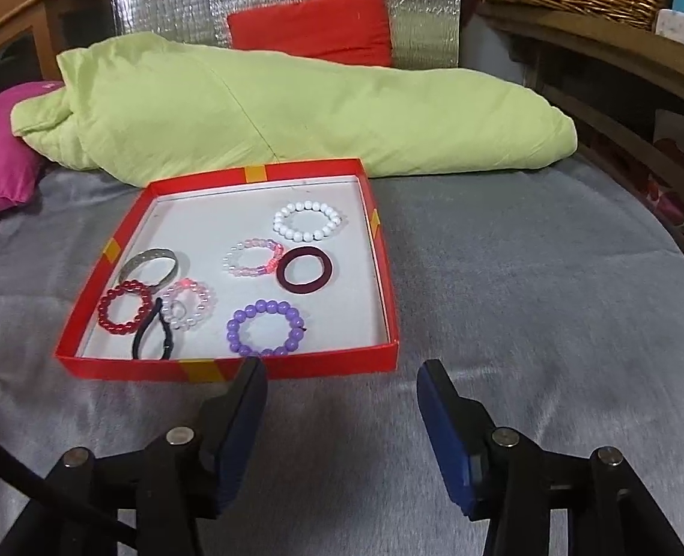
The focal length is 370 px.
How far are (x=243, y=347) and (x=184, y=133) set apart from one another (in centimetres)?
31.8

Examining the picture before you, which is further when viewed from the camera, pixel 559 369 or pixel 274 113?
pixel 274 113

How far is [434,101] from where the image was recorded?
41.9cm

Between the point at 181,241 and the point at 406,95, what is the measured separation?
322 millimetres

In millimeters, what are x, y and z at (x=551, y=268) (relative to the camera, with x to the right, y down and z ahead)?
(202, -8, 316)

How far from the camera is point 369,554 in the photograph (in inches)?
6.23

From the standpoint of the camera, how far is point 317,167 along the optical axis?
42.0cm

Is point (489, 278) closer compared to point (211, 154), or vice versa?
point (489, 278)

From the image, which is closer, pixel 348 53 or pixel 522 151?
pixel 522 151

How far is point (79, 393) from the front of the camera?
23.2cm

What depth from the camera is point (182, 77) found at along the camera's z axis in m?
0.405

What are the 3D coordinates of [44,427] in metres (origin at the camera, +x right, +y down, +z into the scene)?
(-0.236, 0.121, 0.205)

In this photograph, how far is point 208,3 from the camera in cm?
75.1

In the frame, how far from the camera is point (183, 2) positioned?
2.418 feet

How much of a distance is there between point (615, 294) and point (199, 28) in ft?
3.600

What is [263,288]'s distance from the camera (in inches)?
11.90

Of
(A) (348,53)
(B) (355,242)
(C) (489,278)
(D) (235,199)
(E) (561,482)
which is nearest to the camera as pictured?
(E) (561,482)

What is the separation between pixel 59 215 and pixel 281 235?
421mm

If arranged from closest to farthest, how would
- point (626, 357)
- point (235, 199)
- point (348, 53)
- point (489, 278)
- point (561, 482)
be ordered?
point (561, 482) < point (626, 357) < point (489, 278) < point (235, 199) < point (348, 53)

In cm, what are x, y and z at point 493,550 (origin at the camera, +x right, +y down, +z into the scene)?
(2.6, 4.7, 4.7)

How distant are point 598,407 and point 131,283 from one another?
40.5cm

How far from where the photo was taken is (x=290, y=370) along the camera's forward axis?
0.769 feet

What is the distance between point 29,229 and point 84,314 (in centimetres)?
34.0
